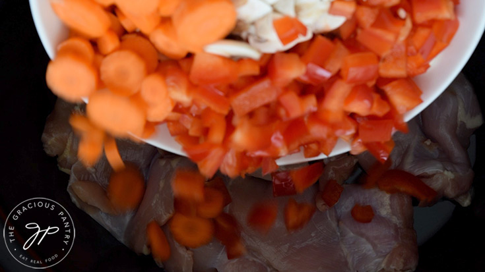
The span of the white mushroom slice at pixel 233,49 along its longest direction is 26 millimetres.
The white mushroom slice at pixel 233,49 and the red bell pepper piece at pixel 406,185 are 184 millimetres apart.
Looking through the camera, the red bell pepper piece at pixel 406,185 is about 461 millimetres away.
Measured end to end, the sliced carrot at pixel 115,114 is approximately 29 millimetres.
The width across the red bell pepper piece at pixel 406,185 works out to 13 millimetres.
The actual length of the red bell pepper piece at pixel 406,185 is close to 38 millimetres.
